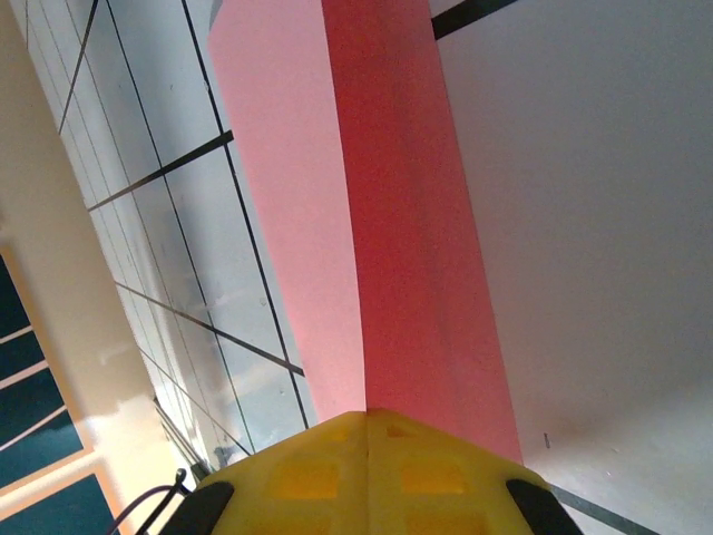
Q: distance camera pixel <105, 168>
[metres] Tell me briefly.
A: From the viewpoint of this photo, pixel <105, 168> is 0.388 m away.
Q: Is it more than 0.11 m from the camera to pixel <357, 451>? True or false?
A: False
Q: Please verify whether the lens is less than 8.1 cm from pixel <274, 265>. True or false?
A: False
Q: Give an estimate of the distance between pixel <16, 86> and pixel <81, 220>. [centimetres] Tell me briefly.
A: The real-world distance between pixel <16, 86> and pixel <81, 220> is approximately 18.6 cm.
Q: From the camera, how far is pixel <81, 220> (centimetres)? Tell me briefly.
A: Pixel <81, 220> sits 62.5 cm from the camera.
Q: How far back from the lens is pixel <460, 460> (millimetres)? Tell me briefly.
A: The depth of pixel <460, 460> is 69 mm.
